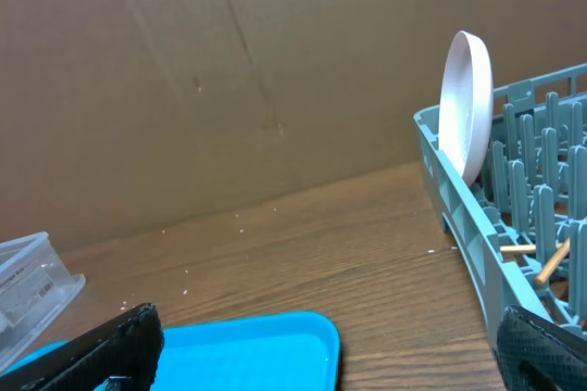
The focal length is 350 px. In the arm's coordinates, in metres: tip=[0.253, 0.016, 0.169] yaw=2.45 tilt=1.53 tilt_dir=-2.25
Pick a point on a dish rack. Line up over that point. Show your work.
Dish rack: pixel (574, 134)
Where the gripper would land: below the image
Offset right in the image ≈ 0.261 m
Offset up in the image ≈ 0.337 m
Image right, in the arm's axes = (cos(yaw), sin(yaw)) = (cos(2.45), sin(2.45)) = (-0.770, 0.638)
Image up, in the arm's axes = (-sin(yaw), cos(yaw)) = (-0.638, -0.770)
Move = offset right × image right + offset up × image up = 0.261 × (-0.770, 0.638) + 0.337 × (-0.638, -0.770) = (-0.416, -0.093) m
Goal = tip + move = (0.253, 0.016) + (-0.416, -0.093) = (-0.163, -0.077) m
Length of the move = √((-0.416)² + (-0.093)²) = 0.426 m
Already lined up (within 0.02 m)? 0.426 ≥ 0.02, so no
